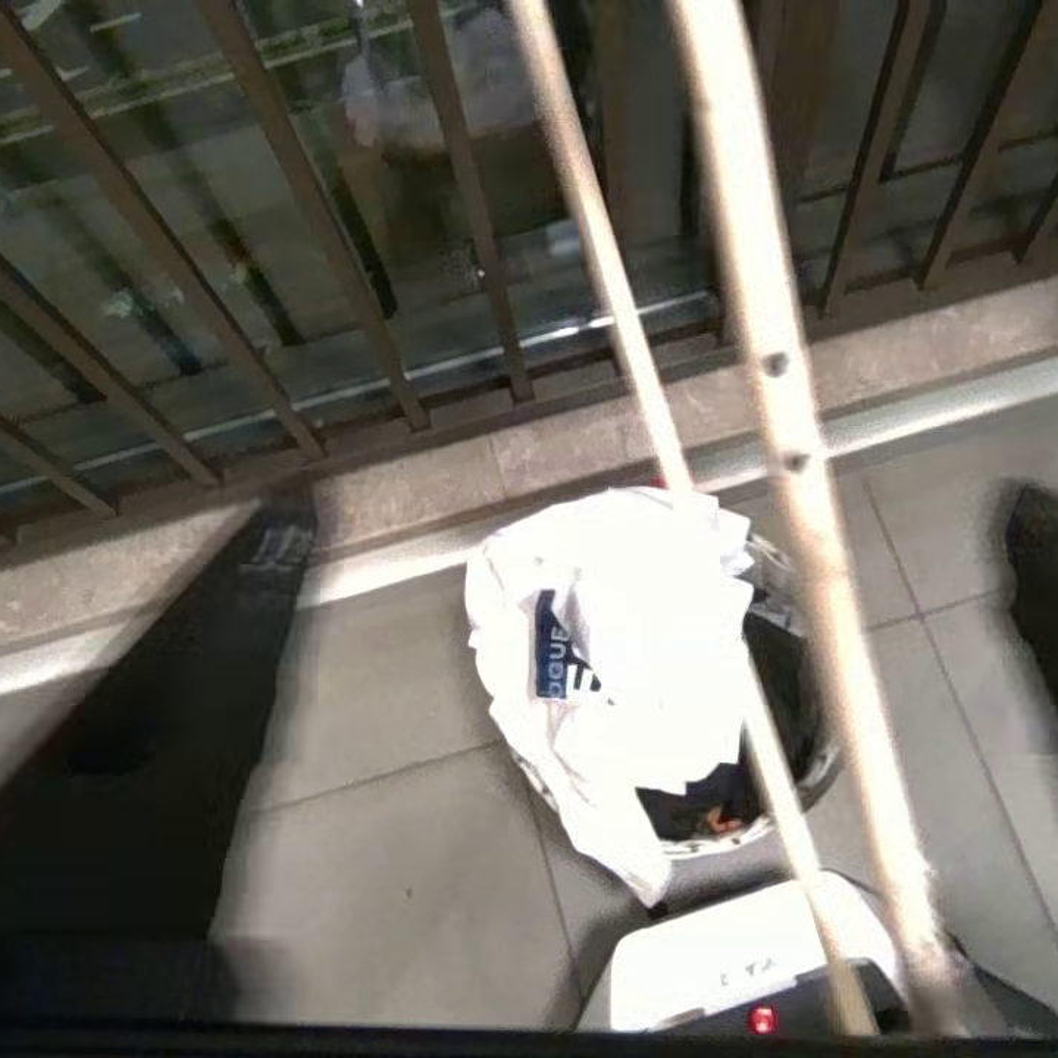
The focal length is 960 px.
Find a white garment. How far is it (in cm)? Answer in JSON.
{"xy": [620, 563], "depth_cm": 100.1}
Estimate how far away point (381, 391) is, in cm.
112.6
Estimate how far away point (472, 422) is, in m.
1.175
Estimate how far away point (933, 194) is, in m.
1.059
